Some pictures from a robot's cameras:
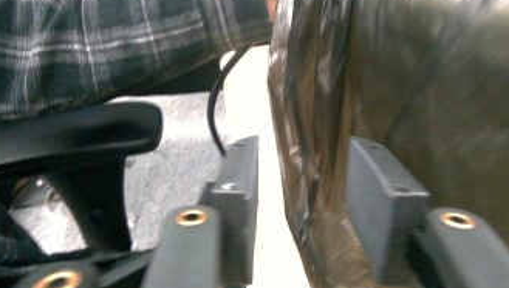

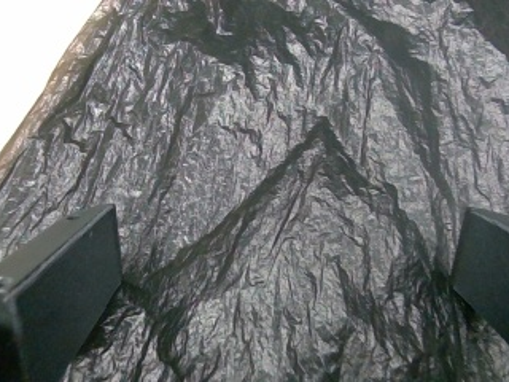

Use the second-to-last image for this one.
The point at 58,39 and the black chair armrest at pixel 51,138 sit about 12.9 centimeters from each other.
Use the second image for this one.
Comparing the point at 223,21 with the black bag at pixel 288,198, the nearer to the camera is the black bag at pixel 288,198.
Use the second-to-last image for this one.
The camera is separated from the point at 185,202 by 113.7 centimeters.
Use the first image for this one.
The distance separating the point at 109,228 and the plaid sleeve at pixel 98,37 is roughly 29.6 centimeters.
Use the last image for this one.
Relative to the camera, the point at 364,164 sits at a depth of 11.4 centimeters.
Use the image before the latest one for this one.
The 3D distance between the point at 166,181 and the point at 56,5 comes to 97.5 centimeters.
